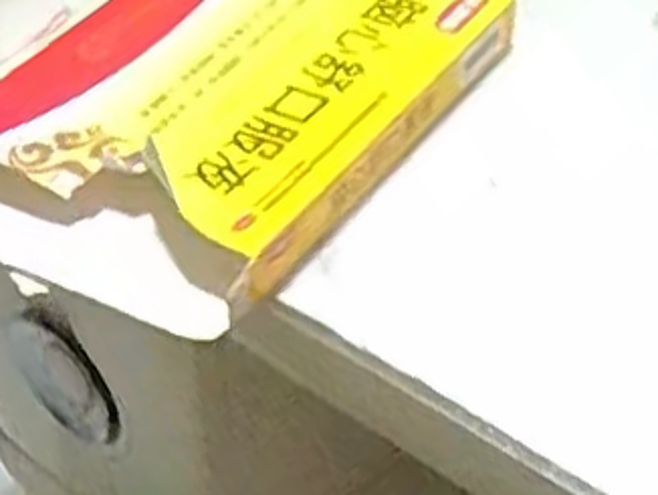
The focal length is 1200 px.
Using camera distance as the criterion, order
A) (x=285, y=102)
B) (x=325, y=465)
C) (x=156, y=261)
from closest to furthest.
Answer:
(x=156, y=261)
(x=285, y=102)
(x=325, y=465)

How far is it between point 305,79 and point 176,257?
0.399 ft

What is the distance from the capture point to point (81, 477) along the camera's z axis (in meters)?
0.759

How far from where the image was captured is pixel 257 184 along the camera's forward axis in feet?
1.679

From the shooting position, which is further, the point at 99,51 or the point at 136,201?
the point at 99,51

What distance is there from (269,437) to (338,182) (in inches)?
10.30

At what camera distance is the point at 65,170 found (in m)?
0.527

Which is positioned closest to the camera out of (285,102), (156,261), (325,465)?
(156,261)

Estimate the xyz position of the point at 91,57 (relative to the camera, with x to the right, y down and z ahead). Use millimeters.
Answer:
(-117, -93, 586)

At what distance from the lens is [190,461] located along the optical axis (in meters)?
0.744

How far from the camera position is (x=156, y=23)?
605mm

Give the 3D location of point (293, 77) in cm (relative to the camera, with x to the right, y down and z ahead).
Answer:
(-1.7, -8.0, 57.3)

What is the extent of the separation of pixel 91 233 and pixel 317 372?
0.117m

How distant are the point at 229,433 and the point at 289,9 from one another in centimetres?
26.7

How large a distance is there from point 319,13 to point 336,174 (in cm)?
13.0

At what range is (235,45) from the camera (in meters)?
0.592

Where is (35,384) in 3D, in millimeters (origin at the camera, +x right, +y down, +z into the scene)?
(-184, 86, 741)

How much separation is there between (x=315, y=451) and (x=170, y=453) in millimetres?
92

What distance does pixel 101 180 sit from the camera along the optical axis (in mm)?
527

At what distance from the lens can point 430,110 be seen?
0.577 meters

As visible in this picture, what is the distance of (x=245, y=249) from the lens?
471 millimetres

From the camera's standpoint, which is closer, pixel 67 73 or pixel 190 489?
pixel 67 73

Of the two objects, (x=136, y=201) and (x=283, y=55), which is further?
(x=283, y=55)
